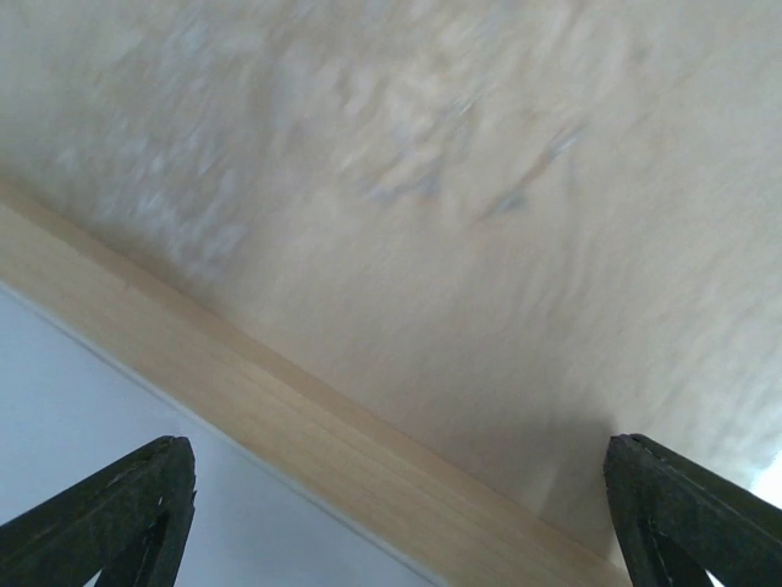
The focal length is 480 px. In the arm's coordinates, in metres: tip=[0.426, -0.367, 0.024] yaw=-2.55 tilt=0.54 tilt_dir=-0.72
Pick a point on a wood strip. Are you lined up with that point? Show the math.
Wood strip: pixel (430, 510)
Going straight down, the gripper lands at: (401, 460)
Error right in the picture ≈ 0.006 m
Error up in the picture ≈ -0.010 m
Picture right, in the arm's axes = (cos(yaw), sin(yaw)) = (cos(-2.55), sin(-2.55)) = (-0.830, -0.558)
Picture up, in the arm's axes = (-sin(yaw), cos(yaw)) = (0.558, -0.830)
Move = error right * picture right + error up * picture up = 0.006 * (-0.830, -0.558) + (-0.010) * (0.558, -0.830) = (-0.011, 0.005) m
Target = tip + move = (0.426, -0.367) + (-0.011, 0.005) = (0.415, -0.362) m
Length of the move = sqrt((-0.011)^2 + 0.005^2) = 0.012 m
Lined up (within 0.02 m)? 0.012 < 0.02, so yes
